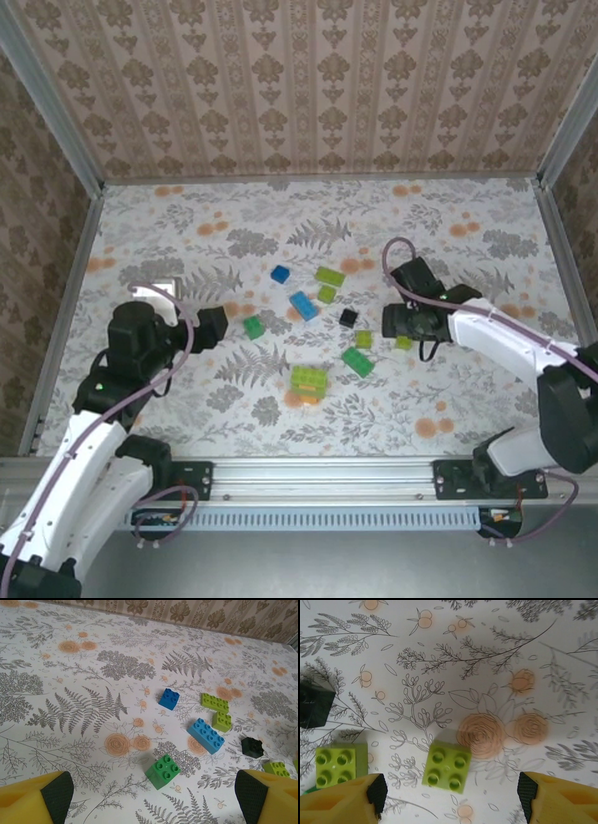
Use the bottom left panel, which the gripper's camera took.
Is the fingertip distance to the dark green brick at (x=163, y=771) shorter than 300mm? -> Yes.
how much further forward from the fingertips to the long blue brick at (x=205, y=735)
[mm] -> About 210mm.
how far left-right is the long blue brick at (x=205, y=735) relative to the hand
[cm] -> Right by 9.8cm.
